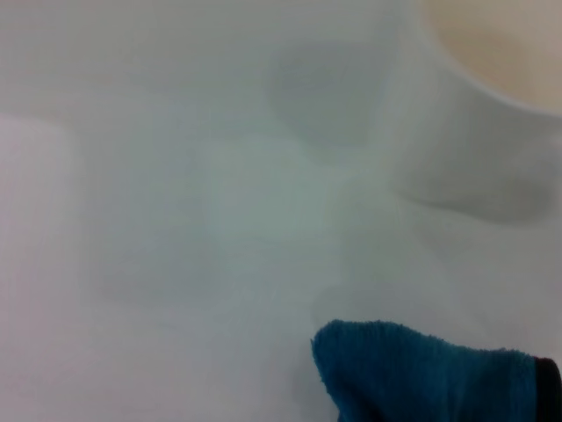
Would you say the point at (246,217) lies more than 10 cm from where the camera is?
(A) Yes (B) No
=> (A) Yes
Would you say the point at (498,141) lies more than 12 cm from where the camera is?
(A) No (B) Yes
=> (B) Yes
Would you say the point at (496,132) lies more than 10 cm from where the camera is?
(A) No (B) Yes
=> (B) Yes
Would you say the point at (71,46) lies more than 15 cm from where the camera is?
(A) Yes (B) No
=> (A) Yes
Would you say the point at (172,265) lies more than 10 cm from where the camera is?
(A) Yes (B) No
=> (A) Yes
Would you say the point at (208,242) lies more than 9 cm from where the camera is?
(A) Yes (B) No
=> (A) Yes
